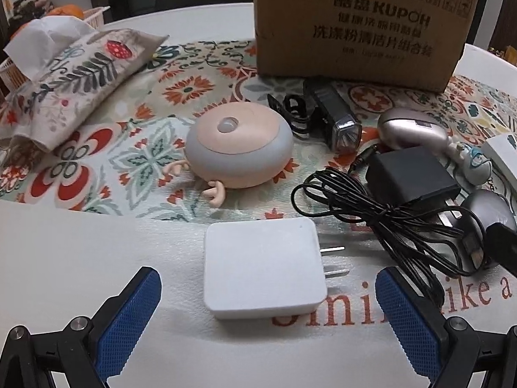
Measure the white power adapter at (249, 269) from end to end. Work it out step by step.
Actual size: about 5.3 cm
Opposite edges: (204, 272), (323, 265)
Size in pixels = sqrt((323 - 204)^2 + (272 - 265)^2) = 119 px
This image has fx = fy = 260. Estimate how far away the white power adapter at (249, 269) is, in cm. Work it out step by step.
Depth = focal length * actual size / size in pixels = 260 * 5.3 / 119 = 11.6 cm
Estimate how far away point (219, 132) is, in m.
0.150
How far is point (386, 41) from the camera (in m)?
0.201
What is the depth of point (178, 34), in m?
0.360
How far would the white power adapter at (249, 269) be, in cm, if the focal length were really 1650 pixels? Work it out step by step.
Depth = focal length * actual size / size in pixels = 1650 * 5.3 / 119 = 73.5 cm
